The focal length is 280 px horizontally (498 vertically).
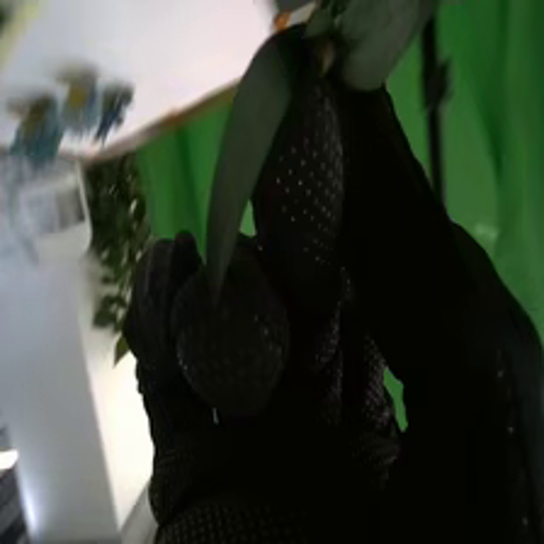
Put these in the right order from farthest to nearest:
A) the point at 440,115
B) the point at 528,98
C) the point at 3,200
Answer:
the point at 3,200, the point at 528,98, the point at 440,115

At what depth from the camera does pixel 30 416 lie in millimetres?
2744

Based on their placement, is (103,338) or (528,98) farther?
(103,338)

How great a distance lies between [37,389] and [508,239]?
147.83 inches

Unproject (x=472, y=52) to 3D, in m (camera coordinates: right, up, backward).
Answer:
(0.769, 0.476, -1.057)

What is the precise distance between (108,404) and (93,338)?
42.1cm

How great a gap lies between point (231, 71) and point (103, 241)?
2926mm

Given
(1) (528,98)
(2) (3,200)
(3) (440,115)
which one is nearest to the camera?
(3) (440,115)

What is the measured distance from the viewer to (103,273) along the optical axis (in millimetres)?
2812

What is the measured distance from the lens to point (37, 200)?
7.909 ft

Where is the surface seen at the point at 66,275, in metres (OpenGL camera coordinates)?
(-1.962, -0.031, -2.566)

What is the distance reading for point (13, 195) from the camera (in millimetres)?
2360

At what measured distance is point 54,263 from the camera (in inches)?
100.40

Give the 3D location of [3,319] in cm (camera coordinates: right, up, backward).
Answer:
(-263.6, -27.1, -265.1)

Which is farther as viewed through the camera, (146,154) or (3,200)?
(3,200)

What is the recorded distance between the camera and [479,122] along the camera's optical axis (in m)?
1.080

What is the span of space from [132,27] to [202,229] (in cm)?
128.8

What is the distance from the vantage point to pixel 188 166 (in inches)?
56.44

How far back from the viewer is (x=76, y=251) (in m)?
2.501

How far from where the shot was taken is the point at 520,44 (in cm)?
102.0

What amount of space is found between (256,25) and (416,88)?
3.414ft

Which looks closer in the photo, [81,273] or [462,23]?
[462,23]

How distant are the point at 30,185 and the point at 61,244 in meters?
0.362
